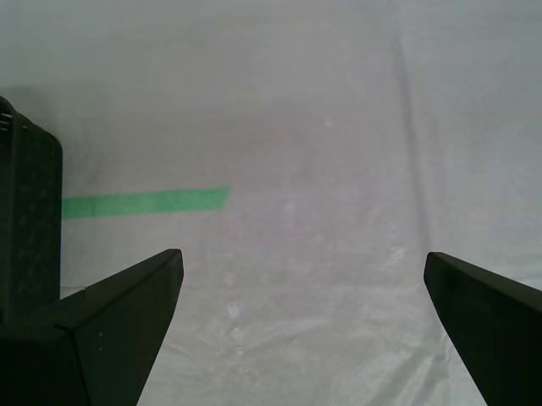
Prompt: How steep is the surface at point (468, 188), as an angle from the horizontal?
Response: 0°

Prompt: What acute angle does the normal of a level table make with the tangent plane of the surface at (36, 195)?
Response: 4°

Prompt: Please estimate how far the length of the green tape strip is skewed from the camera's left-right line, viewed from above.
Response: 3°

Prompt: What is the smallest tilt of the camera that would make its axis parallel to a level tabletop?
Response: 80°

